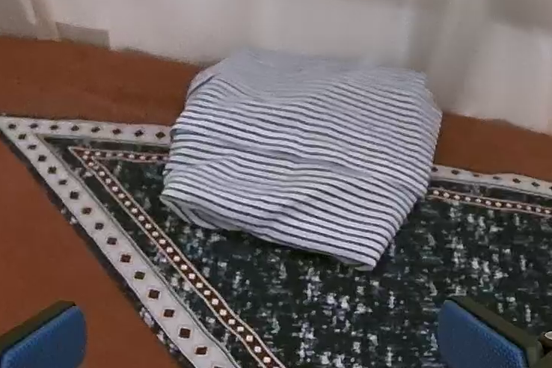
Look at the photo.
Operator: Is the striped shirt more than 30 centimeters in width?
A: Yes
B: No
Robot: B: No
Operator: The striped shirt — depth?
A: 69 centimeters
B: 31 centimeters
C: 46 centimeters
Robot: C: 46 centimeters
